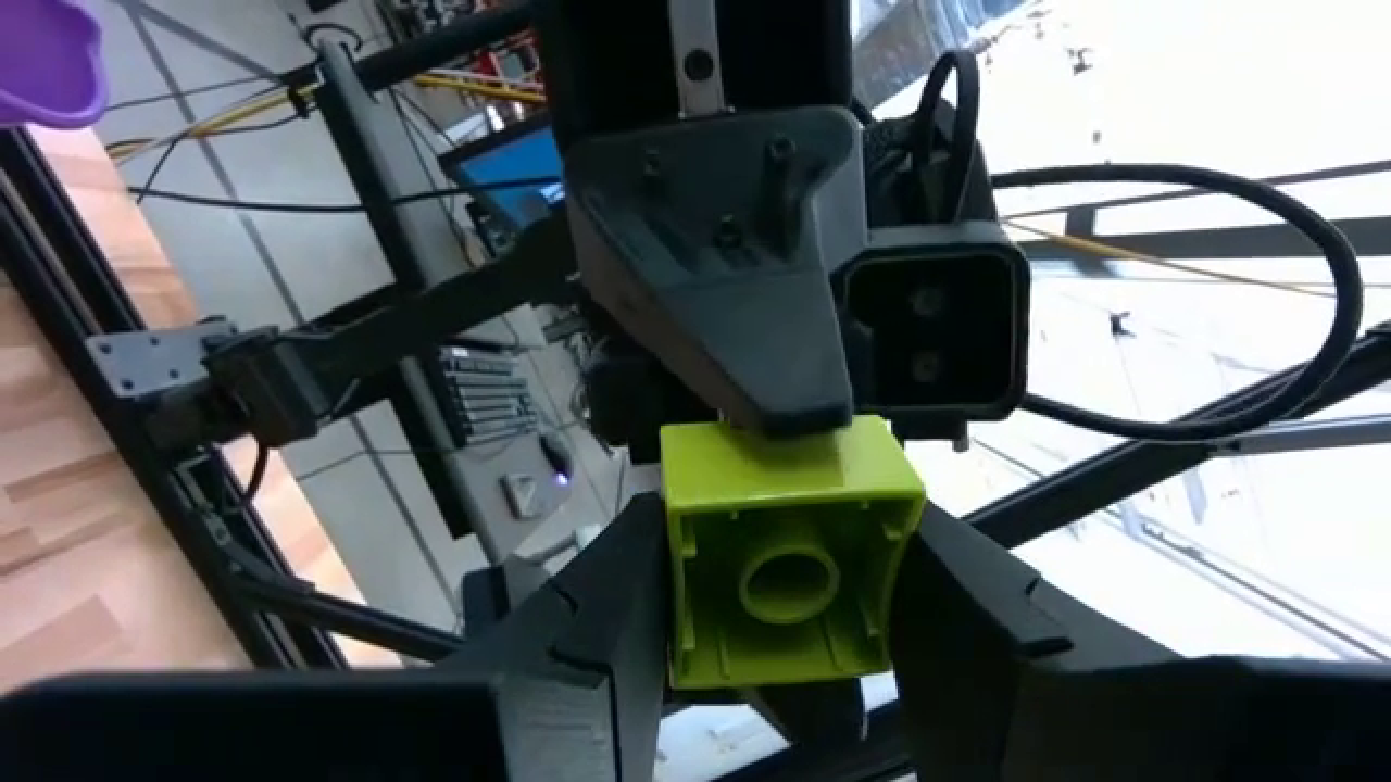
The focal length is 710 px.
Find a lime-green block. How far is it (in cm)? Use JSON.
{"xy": [794, 511], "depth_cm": 8.9}
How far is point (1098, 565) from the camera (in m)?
3.148
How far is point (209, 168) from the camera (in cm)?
242.7
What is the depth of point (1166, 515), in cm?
289.9
